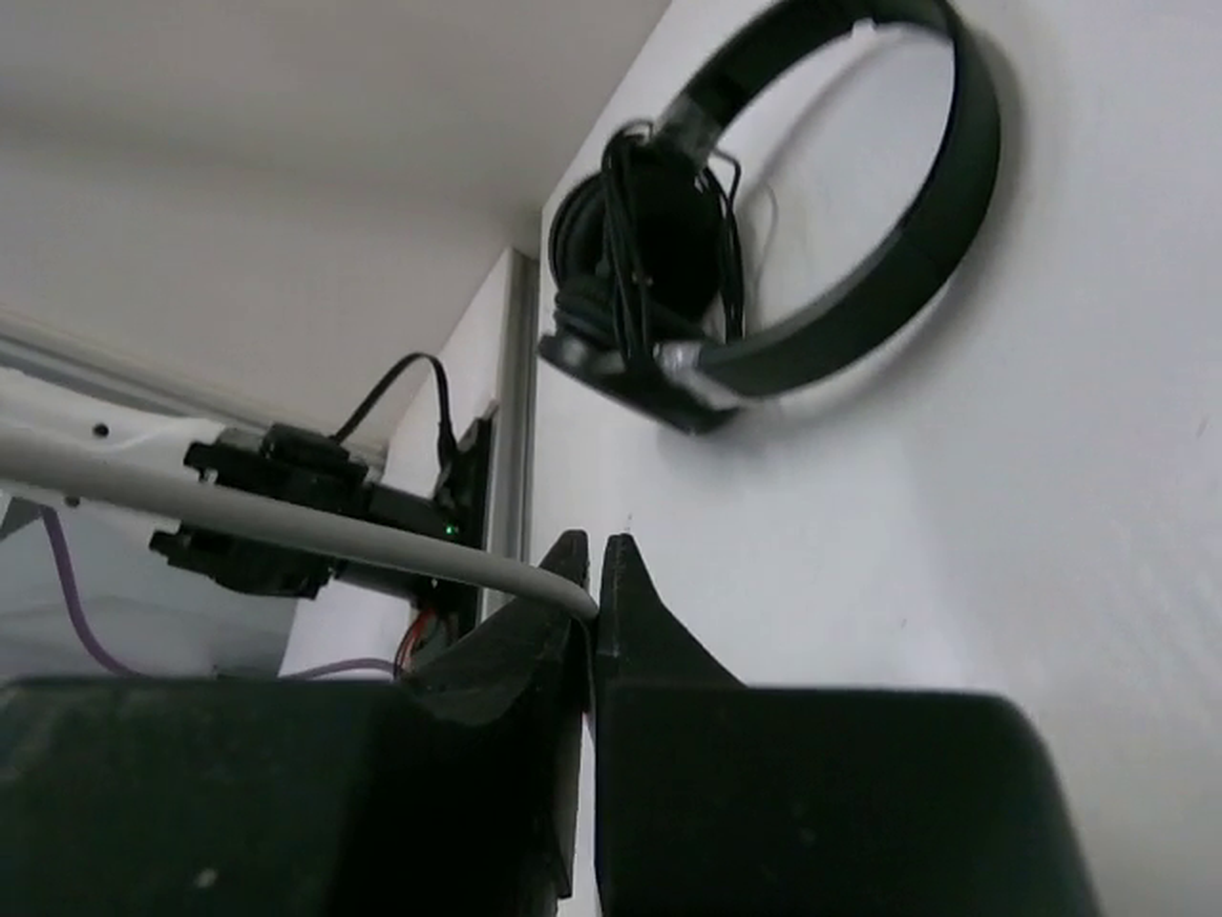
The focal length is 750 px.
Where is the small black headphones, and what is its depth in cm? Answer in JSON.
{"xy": [680, 262], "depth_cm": 29.2}
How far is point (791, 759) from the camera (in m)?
0.031
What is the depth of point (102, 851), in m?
0.029
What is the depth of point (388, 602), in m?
0.593
